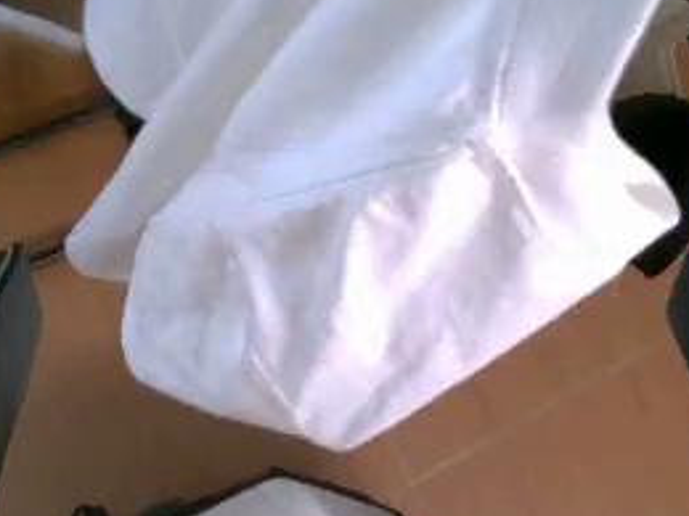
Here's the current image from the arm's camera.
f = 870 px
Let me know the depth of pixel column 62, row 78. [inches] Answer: 49.3 in
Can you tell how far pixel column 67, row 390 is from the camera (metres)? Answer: 1.161 m
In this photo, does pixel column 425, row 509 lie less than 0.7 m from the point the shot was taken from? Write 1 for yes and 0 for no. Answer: 0
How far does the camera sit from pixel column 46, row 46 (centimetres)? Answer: 125.4 cm
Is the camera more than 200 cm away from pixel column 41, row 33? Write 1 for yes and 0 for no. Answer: 0
